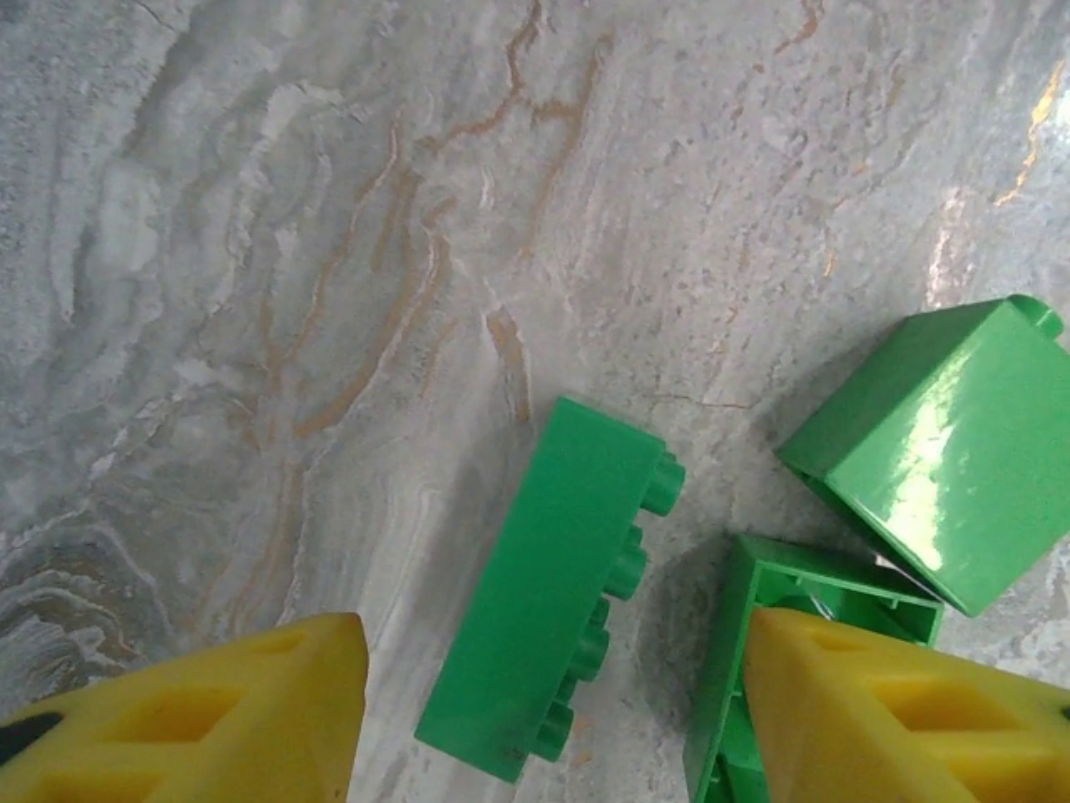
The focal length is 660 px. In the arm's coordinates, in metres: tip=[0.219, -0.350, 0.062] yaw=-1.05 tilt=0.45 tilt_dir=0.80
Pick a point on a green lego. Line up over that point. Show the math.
Green lego: pixel (532, 636)
Where the gripper would land: (569, 600)
Gap right in the image ≈ -0.007 m
Gap up in the image ≈ -0.008 m
Image right, in the arm's axes = (cos(yaw), sin(yaw)) = (cos(-1.05), sin(-1.05)) = (0.498, -0.867)
Image up, in the arm's axes = (-sin(yaw), cos(yaw)) = (0.867, 0.498)
Move = gap right × image right + gap up × image up = -0.007 × (0.498, -0.867) + (-0.008) × (0.867, 0.498) = (-0.010, 0.002) m
New position = tip + move = (0.219, -0.350) + (-0.010, 0.002) = (0.209, -0.348) m
Distance to move = √((-0.010)² + 0.002²) = 0.010 m
Lined up before moving (within 0.02 m)? 0.010 < 0.02, so yes
